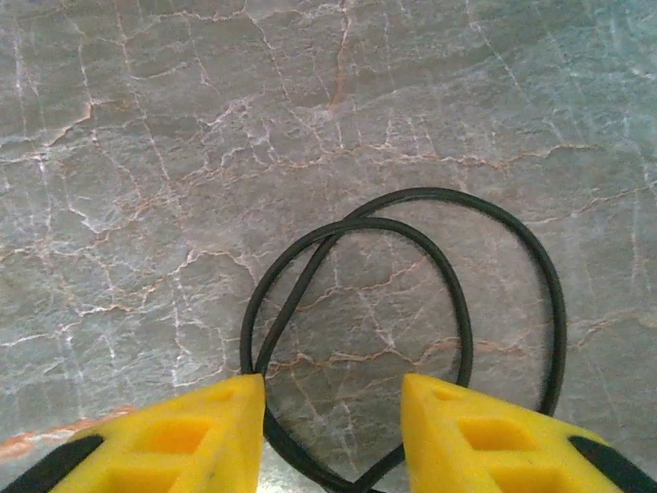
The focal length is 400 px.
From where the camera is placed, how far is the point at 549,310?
114 mm

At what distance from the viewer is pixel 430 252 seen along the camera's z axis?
4.54 inches

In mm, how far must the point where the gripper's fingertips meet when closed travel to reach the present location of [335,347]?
23

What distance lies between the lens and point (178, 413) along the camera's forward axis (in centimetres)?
7.2

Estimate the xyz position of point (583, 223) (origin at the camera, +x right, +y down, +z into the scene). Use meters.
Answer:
(0.073, -0.006, 0.116)

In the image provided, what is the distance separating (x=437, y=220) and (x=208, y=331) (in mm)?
75

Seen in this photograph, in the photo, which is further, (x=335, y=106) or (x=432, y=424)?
(x=335, y=106)

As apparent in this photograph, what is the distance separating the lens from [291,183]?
0.121 meters

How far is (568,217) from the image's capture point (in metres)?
0.117

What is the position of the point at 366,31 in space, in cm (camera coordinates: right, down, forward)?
(1.1, -6.6, 12.5)

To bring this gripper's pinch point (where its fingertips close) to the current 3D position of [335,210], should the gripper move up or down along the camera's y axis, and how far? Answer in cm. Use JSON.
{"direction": "up", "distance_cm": 4.5}

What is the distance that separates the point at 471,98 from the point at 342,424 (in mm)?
104

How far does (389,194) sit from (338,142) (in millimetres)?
23

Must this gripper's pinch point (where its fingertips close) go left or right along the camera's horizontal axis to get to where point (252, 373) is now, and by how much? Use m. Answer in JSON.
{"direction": "left", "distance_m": 0.023}

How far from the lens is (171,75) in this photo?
0.415 ft

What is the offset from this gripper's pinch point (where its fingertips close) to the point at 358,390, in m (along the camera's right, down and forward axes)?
(0.007, 0.007, 0.021)

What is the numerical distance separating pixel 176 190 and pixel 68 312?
4.9cm

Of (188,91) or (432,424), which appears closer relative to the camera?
(432,424)

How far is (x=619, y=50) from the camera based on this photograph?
121 millimetres

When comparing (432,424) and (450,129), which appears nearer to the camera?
(432,424)

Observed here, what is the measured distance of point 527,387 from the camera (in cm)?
11.2

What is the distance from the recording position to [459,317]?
0.373ft

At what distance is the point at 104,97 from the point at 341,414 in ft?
0.400

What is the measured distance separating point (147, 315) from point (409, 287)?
0.255 feet

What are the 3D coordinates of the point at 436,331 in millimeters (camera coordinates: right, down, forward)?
(30, 25, 115)
